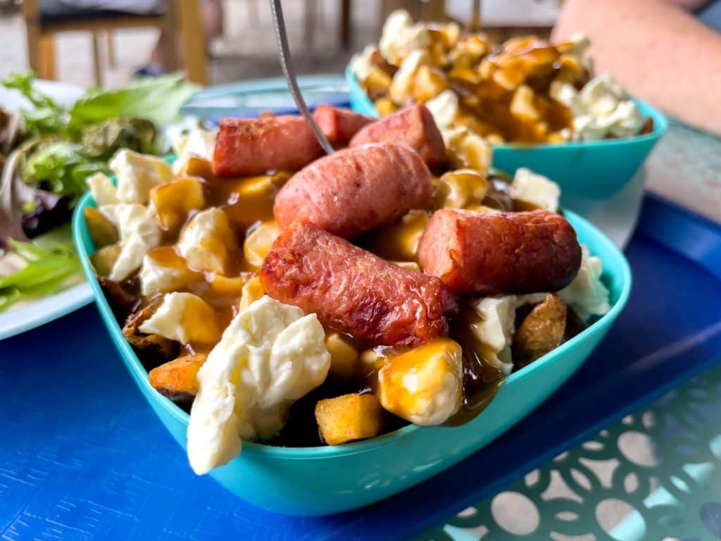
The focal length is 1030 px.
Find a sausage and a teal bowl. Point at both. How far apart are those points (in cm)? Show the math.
Sausage: at (355, 289), depth ≈ 28.7 cm
Teal bowl: at (380, 454), depth ≈ 27.0 cm
Offset across the image ≈ 4.3 cm
Depth offset = 28.7 - 27.0 = 1.7 cm
Straight-line distance = √(offset across the image² + depth offset²) = √(4.3² + 1.7²) = 4.6 cm
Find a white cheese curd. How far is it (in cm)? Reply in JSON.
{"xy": [253, 380], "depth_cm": 27.3}
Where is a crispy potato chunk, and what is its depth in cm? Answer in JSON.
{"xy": [540, 331], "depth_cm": 30.3}
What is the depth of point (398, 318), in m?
0.283
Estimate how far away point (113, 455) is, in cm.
33.3
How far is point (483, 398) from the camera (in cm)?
28.1
